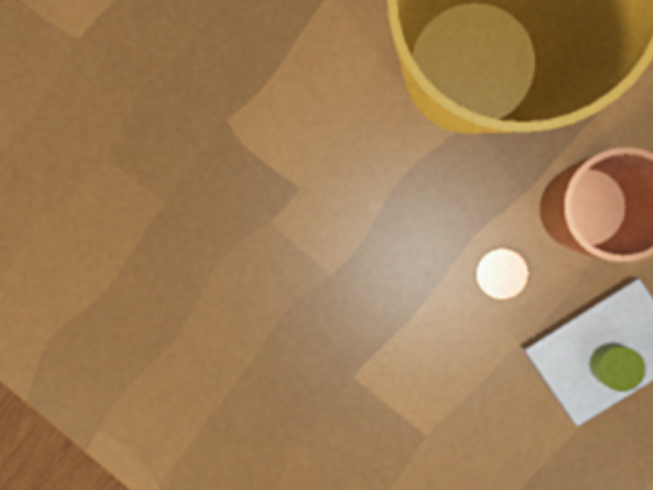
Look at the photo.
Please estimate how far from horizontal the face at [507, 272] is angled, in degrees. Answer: 0°
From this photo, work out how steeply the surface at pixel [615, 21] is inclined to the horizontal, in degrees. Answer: 83°
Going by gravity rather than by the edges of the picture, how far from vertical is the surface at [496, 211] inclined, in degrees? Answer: 90°
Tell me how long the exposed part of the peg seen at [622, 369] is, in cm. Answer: 1.3 cm
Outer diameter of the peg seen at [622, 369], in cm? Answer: 2.1 cm
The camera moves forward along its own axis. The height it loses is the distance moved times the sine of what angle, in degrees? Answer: 88°
